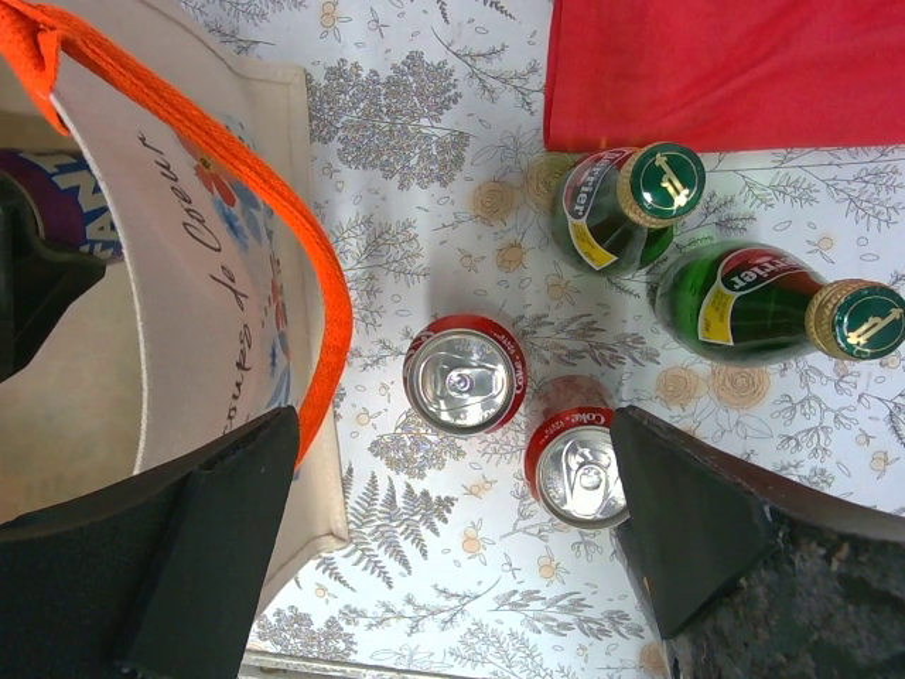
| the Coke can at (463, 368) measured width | 62 mm. |
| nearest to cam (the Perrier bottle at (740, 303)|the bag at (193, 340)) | The bag. |
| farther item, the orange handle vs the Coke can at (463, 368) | The Coke can. |
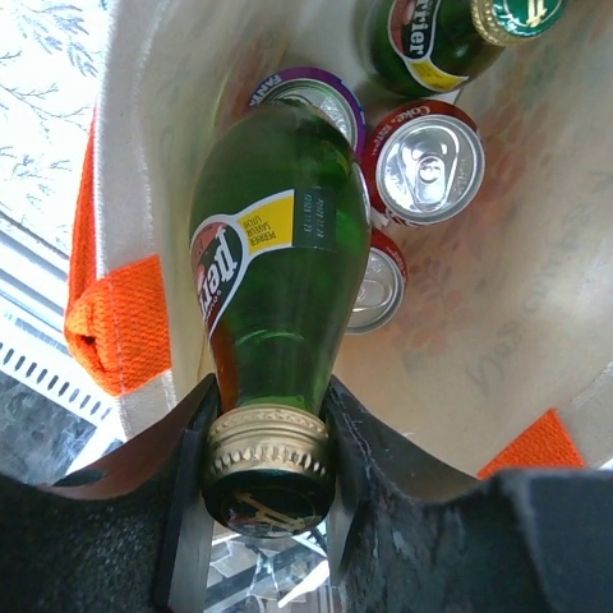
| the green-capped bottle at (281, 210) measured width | 38 mm. |
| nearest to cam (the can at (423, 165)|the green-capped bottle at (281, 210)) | The green-capped bottle. |
